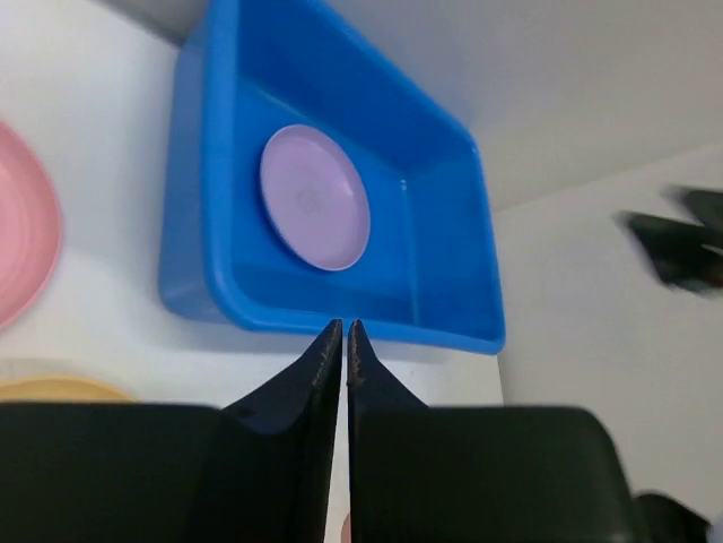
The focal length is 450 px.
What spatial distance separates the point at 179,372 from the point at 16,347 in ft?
0.423

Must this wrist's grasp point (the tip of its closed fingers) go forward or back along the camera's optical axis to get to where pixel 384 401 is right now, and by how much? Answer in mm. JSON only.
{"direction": "back", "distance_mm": 67}

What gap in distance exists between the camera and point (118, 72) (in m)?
0.427

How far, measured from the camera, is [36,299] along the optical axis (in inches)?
13.27

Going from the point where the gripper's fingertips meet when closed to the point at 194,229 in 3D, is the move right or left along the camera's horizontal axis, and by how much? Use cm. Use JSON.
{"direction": "left", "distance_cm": 13.0}

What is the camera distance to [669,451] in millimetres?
786

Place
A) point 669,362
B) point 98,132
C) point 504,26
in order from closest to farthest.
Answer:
point 98,132
point 504,26
point 669,362

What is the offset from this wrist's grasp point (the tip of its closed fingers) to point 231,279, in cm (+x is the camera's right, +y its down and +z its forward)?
(-8.4, -1.4, 15.8)

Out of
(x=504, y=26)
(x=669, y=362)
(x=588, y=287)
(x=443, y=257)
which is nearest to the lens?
(x=504, y=26)

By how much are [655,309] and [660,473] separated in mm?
296

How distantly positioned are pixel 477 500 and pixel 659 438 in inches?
38.45

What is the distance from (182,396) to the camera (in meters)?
0.409

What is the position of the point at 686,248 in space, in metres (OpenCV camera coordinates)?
(0.303, -0.025, 0.409)

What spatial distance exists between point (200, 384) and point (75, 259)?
15.7 centimetres

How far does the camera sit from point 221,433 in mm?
35

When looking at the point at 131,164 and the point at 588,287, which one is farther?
the point at 588,287

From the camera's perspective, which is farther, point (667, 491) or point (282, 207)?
point (667, 491)

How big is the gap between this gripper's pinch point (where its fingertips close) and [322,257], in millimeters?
434

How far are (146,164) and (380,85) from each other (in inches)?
12.72

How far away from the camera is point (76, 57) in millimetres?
399

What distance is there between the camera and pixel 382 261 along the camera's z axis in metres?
0.709

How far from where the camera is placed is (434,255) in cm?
75.6

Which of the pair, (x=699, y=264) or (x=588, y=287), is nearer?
(x=699, y=264)

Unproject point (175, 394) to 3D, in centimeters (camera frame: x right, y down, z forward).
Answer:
(-17.1, 10.9, 40.6)

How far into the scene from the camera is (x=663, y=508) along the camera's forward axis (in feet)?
1.629

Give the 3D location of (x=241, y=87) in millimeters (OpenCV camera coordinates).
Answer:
(-148, -231, 543)

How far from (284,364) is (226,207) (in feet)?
0.812
